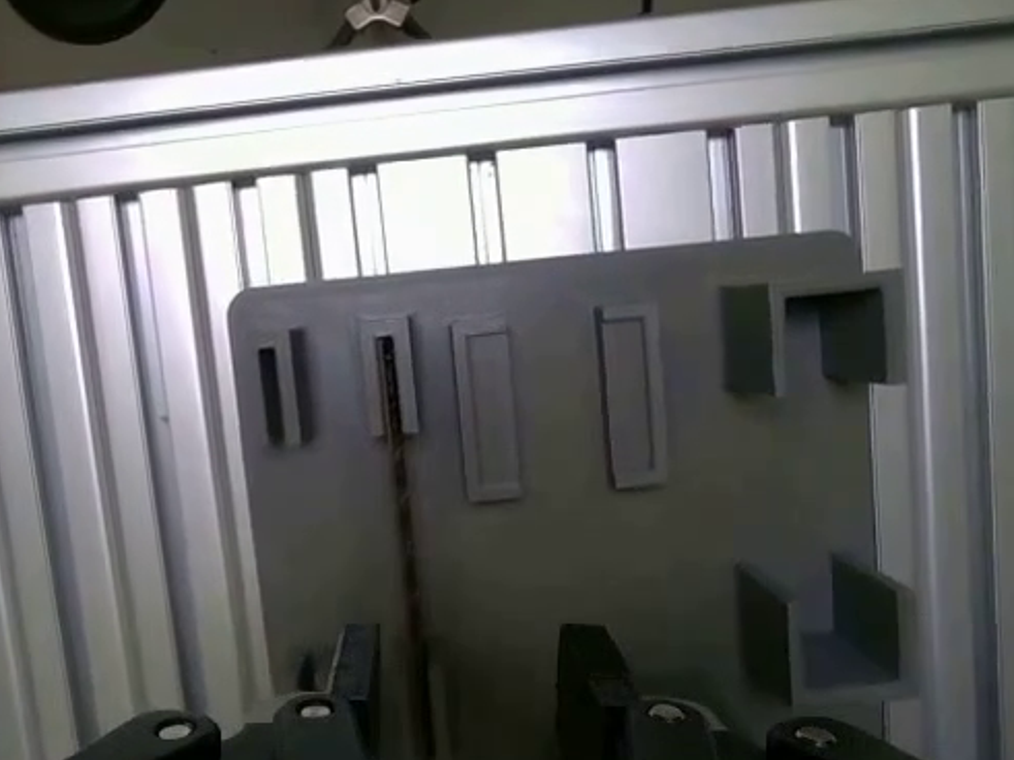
Input: Judging by the image, how wide do you think the grey holder near (849, 659) is? [metres]
Output: 0.052 m
